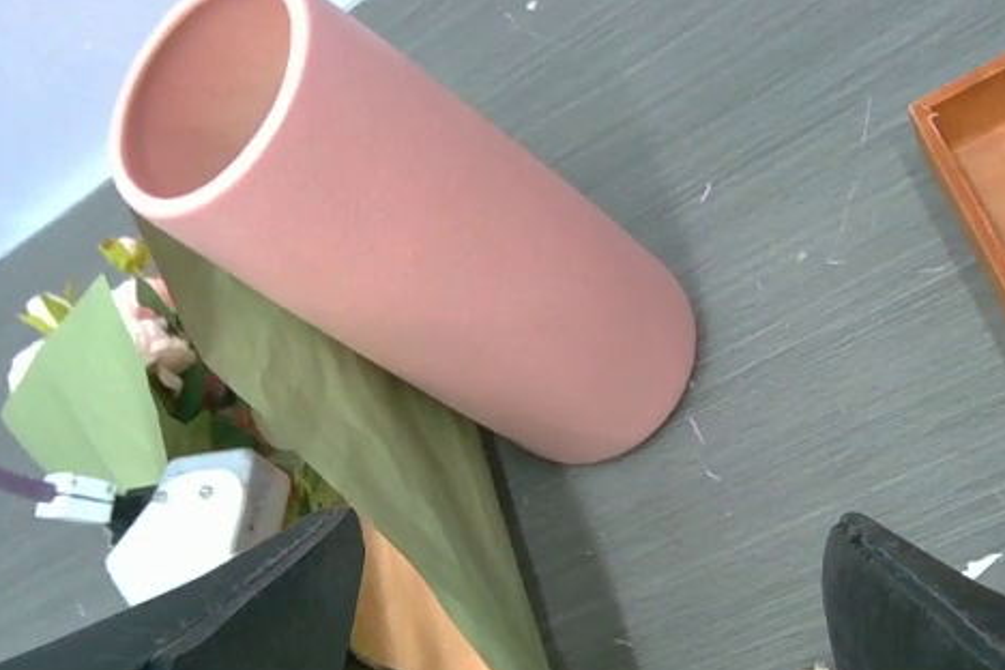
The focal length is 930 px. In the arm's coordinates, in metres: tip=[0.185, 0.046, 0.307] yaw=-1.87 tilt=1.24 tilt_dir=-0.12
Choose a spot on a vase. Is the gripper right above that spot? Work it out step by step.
Vase: at (308, 162)
Where the gripper would land: (913, 654)
Offset right in the picture ≈ -0.116 m
Offset up in the picture ≈ 0.129 m
Picture right, in the arm's axes = (cos(yaw), sin(yaw)) = (cos(-1.87), sin(-1.87)) = (-0.295, -0.956)
Picture up, in the arm's axes = (-sin(yaw), cos(yaw)) = (0.956, -0.295)
Move = offset right · picture right + offset up · picture up = -0.116 · (-0.295, -0.956) + 0.129 · (0.956, -0.295) = (0.158, 0.073) m
Target = tip + move = (0.185, 0.046) + (0.158, 0.073) = (0.343, 0.119) m
Distance to move = √(0.158² + 0.073²) = 0.174 m
Lined up (within 0.02 m)? 0.174 ≥ 0.02, so no
